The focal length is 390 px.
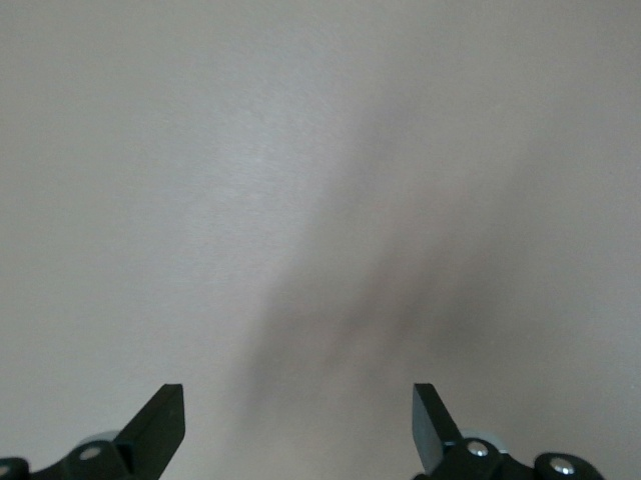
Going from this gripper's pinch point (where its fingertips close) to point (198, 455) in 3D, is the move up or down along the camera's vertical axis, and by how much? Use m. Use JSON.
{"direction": "down", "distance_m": 0.062}

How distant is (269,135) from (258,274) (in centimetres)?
7.7

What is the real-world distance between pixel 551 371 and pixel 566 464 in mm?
150

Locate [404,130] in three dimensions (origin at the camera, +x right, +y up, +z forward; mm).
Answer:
(44, 62, 210)

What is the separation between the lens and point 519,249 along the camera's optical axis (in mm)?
217

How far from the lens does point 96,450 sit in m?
0.10

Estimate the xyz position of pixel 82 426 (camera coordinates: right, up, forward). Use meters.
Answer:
(-0.141, -0.107, 0.225)

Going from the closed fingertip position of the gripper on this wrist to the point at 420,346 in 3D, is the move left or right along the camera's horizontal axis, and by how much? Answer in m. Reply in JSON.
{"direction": "right", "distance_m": 0.065}

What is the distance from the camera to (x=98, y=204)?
0.699ft

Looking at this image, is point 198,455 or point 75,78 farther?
point 198,455

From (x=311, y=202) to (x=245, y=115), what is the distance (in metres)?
0.06

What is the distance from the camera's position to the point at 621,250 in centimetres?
21.7

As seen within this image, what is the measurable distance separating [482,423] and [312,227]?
152 mm

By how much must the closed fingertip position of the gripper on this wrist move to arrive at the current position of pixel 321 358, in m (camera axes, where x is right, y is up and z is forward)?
(0.009, -0.003, 0.058)

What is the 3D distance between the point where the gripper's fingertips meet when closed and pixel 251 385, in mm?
69

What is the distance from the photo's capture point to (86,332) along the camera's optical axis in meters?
0.22

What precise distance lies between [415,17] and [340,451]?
0.25m

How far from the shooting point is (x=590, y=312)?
0.22 meters

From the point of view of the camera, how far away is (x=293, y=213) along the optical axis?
214 mm

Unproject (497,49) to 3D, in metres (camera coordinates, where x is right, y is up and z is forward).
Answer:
(0.093, 0.105, 0.207)

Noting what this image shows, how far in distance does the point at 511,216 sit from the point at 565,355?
0.288 ft

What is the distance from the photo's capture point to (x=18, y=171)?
21.1 cm

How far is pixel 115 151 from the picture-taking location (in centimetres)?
21.0
